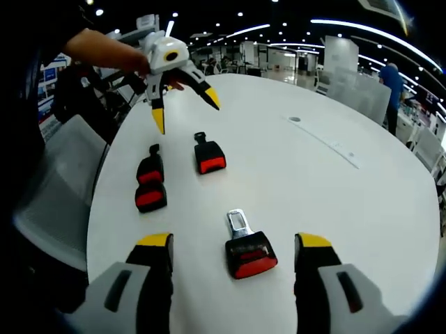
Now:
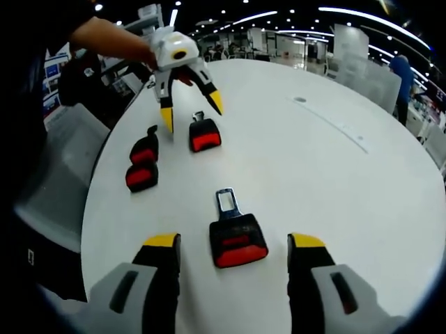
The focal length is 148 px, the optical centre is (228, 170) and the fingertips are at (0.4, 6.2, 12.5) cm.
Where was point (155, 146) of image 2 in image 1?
[160, 166]
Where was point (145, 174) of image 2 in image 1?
[155, 196]
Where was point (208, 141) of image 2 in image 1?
[214, 164]
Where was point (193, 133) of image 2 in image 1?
[199, 157]
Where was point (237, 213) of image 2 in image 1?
[248, 232]
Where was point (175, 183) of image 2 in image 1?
[185, 204]
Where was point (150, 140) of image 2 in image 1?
[155, 161]
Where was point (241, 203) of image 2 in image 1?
[249, 222]
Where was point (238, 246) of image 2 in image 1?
[251, 259]
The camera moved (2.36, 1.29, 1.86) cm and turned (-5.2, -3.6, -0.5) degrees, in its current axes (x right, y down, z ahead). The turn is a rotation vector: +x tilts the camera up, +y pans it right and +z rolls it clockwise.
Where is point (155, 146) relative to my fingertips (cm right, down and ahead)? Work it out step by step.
Same point in image 1: (160, 166)
Lens distortion: too large to triangulate
Depth ≈ 24.4 cm
Right of the camera ≈ -13.4 cm
Down from the camera ≈ -4.4 cm
Offset = (right, down, depth) - fingertips = (-13.4, -4.4, 24.4) - (0.4, 6.2, 12.5) = (-13.8, -10.6, 11.9) cm
Would closing now pinch that exact spot? no
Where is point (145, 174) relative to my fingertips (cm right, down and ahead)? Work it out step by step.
Same point in image 1: (155, 196)
Lens distortion: too large to triangulate
Depth ≈ 18.5 cm
Right of the camera ≈ -11.8 cm
Down from the camera ≈ 0.5 cm
Offset = (right, down, depth) - fingertips = (-11.8, 0.5, 18.5) - (0.4, 6.2, 12.5) = (-12.2, -5.7, 6.0) cm
Would closing now pinch that exact spot? no
